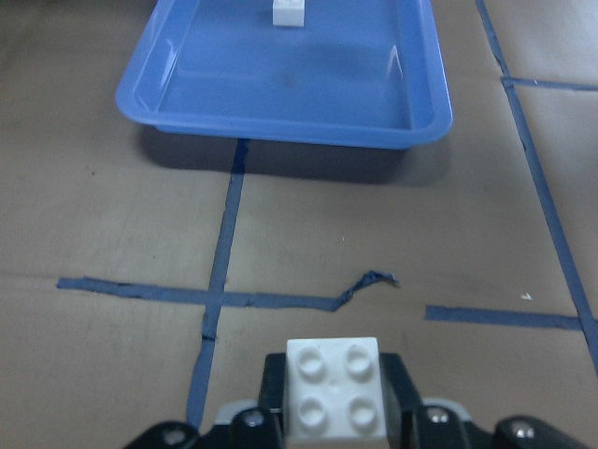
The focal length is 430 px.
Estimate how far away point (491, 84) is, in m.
0.415
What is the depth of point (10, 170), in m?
0.330
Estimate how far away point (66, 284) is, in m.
0.278
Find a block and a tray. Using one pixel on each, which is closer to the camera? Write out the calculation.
Block: at (333, 388), depth ≈ 14.3 cm
Tray: at (353, 79), depth ≈ 41.0 cm
Compare the depths: 14.3 < 41.0
Closer: block
